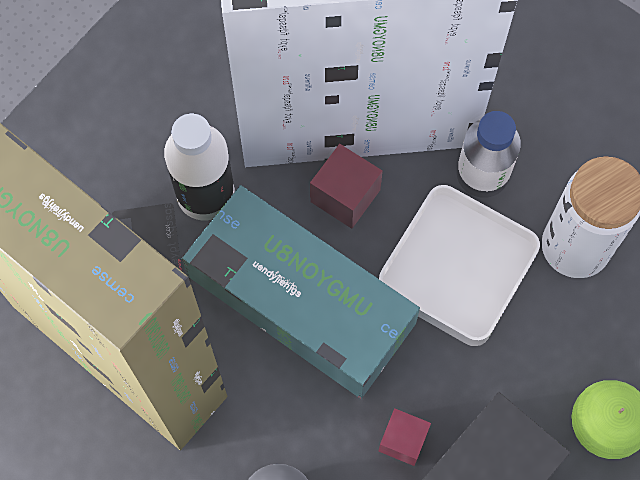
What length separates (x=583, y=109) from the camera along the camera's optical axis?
1.107 meters

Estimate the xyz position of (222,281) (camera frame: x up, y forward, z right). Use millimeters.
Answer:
(-34, 999, -79)

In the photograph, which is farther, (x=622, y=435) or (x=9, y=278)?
(x=622, y=435)

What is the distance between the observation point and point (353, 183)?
1.036 metres

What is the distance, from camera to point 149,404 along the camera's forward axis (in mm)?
852

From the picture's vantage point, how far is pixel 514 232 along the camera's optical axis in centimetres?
106.4

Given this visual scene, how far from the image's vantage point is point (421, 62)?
0.933 metres

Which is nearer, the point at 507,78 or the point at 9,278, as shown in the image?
the point at 9,278

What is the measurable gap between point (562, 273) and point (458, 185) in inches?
4.68

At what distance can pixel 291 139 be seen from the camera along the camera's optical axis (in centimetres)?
104.2

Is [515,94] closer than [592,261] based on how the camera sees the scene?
No

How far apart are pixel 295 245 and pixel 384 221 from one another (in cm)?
10.0

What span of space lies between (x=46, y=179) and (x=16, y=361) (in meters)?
0.336

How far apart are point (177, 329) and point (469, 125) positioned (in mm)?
386

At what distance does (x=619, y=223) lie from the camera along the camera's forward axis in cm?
93.1

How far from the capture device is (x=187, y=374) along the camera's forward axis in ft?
2.828

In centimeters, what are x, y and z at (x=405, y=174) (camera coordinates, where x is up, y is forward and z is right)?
(5.8, 108.6, 7.5)
